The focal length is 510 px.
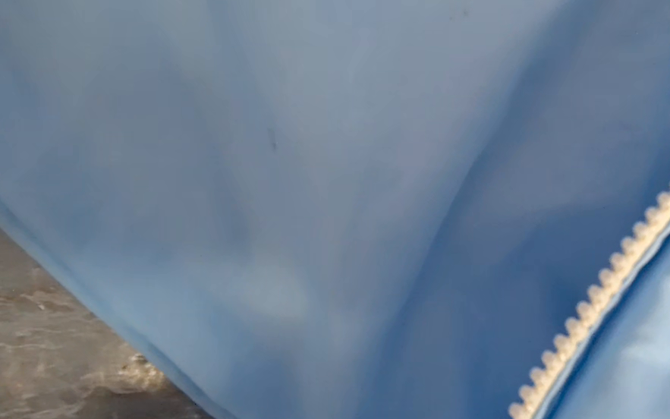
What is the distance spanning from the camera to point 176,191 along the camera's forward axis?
15.0 cm

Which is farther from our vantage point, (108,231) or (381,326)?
(381,326)

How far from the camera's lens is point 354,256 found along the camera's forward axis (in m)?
0.16

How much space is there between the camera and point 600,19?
0.16 meters

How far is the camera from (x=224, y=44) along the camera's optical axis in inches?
5.69

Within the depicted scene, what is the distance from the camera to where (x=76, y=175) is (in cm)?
14.5

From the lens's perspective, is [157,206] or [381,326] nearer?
[157,206]

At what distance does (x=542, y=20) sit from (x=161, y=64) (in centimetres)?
10.6

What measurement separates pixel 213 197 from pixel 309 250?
29mm

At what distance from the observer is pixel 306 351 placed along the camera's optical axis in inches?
6.54

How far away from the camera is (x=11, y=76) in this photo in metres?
0.14

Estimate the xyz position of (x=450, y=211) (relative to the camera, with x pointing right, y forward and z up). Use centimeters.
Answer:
(3.8, 16.6, -0.1)

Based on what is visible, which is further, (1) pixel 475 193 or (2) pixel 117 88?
(1) pixel 475 193

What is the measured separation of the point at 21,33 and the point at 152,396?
89mm

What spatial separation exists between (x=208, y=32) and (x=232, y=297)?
6.5 centimetres

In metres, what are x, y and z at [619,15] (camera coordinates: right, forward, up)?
(0.091, 0.158, 0.058)

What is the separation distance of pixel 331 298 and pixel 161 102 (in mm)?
66

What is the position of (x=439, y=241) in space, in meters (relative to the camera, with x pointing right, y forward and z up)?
(0.035, 0.168, -0.010)

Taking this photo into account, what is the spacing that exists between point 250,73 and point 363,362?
0.289 ft

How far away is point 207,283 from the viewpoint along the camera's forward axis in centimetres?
15.6

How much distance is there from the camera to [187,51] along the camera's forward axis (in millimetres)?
144
